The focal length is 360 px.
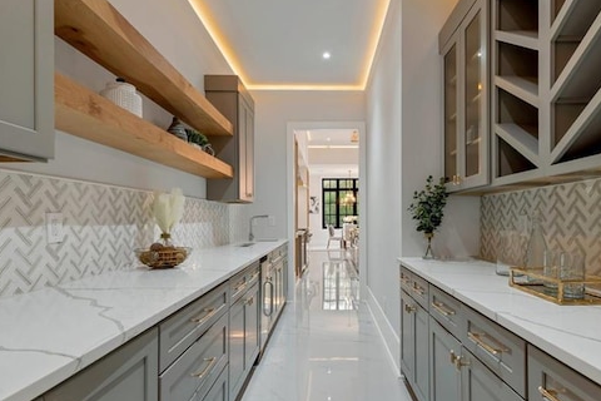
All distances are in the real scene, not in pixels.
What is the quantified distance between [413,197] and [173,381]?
204 centimetres

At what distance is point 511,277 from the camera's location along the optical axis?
5.07ft

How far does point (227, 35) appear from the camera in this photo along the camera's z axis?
391 cm

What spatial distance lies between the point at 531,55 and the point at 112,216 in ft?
7.65

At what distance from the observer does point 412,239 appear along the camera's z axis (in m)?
2.72

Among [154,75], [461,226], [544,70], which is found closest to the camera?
[544,70]

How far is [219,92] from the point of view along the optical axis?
3839 millimetres

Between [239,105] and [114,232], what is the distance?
7.15 ft

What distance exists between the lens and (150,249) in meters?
2.15

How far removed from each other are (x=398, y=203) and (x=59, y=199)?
7.08ft

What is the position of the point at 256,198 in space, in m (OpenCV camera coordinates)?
(-0.61, -0.01, 5.16)

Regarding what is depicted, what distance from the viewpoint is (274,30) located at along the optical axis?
3752 mm

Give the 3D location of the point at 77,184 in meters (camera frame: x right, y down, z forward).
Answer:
(-1.05, -0.07, 1.79)

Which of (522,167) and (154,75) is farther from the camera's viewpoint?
(154,75)

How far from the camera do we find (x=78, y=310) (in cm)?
118

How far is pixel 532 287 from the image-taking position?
4.80ft

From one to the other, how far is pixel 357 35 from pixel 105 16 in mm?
2767

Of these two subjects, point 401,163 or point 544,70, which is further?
point 401,163

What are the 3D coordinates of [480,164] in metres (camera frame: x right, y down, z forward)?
(1.03, -0.20, 2.05)

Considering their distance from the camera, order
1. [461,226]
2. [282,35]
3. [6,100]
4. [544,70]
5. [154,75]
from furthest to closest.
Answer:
[282,35] → [461,226] → [154,75] → [544,70] → [6,100]

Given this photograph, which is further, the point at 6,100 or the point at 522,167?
the point at 522,167

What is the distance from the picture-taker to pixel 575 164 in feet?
4.14

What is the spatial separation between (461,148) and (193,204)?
2.27 m
